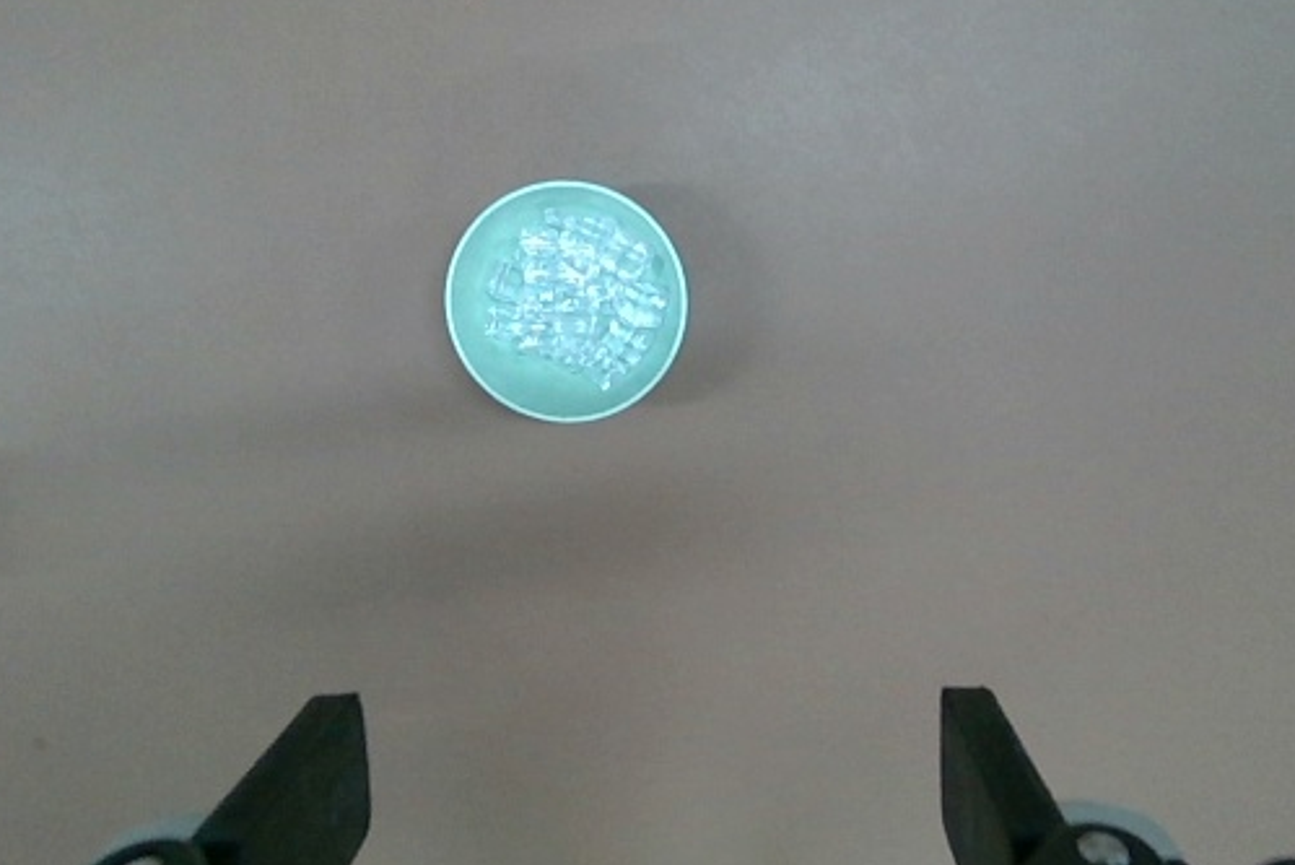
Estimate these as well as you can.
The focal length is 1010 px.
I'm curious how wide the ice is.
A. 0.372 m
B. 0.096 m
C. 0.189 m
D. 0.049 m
B
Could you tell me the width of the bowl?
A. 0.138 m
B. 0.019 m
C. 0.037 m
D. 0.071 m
A
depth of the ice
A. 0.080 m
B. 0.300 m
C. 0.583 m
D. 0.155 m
C
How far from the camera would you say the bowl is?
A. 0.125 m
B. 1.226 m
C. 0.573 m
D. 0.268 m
C
